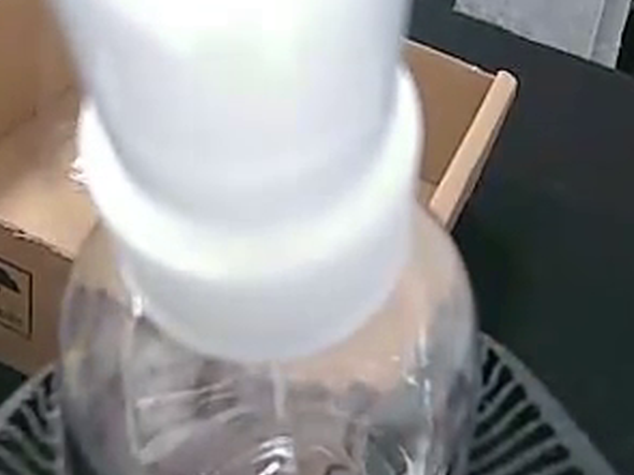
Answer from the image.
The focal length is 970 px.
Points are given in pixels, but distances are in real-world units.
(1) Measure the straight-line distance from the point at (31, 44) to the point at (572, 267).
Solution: 192 mm
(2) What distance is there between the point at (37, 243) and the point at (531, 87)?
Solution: 242 mm
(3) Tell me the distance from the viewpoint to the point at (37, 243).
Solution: 220 mm
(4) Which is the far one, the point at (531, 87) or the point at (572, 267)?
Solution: the point at (531, 87)
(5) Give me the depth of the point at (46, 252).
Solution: 221 mm
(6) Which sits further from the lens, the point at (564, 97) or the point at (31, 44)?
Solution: the point at (564, 97)
